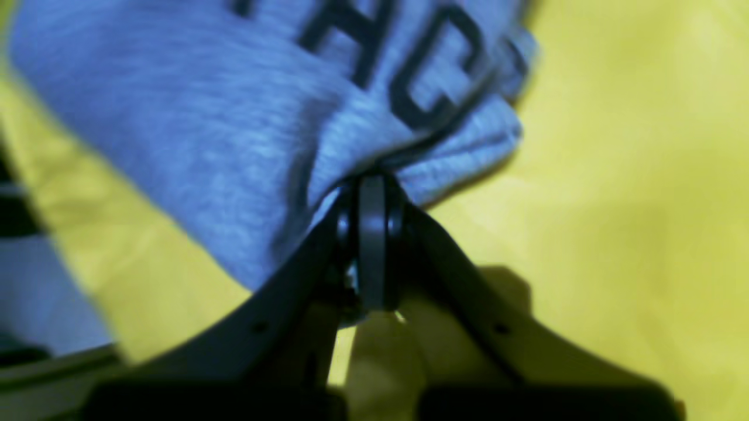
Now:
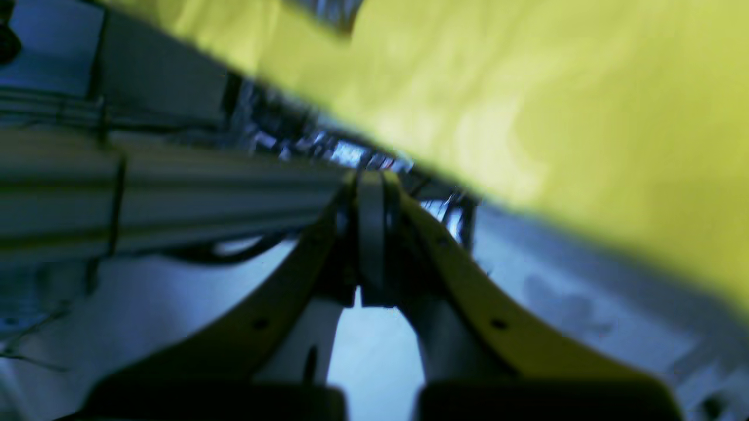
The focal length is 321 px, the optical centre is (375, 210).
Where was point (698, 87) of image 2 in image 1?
out of view
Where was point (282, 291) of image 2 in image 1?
on the gripper
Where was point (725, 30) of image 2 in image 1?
out of view
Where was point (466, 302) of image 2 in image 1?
on the gripper
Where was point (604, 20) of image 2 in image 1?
out of view
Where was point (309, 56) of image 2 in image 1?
[145, 334]
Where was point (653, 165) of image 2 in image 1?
out of view
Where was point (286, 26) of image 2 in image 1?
[130, 269]
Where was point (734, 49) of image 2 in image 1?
out of view
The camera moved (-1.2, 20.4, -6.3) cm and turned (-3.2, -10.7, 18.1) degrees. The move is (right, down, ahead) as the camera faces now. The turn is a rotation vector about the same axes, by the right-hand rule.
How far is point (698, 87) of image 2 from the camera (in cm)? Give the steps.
Same point in image 1: out of view, so can't triangulate
Depth ≈ 15.8 cm
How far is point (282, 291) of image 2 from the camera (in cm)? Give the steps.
Same point in image 1: it moves with the camera, so can't triangulate
Depth ≈ 6.8 cm
